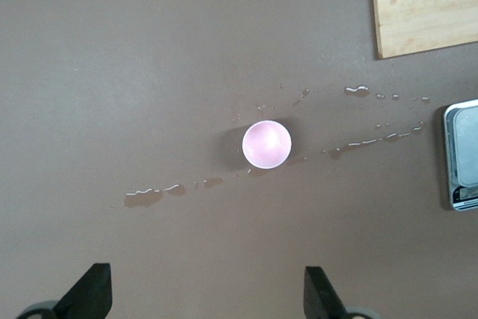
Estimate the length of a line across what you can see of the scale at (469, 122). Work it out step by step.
True span ≈ 20.2 cm
Edges: (470, 101), (470, 208)
Span in pixels = 208 − 101 = 107 px
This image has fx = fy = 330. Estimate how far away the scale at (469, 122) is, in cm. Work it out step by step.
Distance = focal length × true span / span in pixels = 330 × 20.2 / 107 = 62.3 cm
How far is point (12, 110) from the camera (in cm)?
58.0
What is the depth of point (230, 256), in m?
0.648
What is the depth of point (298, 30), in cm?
56.6
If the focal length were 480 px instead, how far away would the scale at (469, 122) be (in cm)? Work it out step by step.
Distance = focal length × true span / span in pixels = 480 × 20.2 / 107 = 90.6 cm
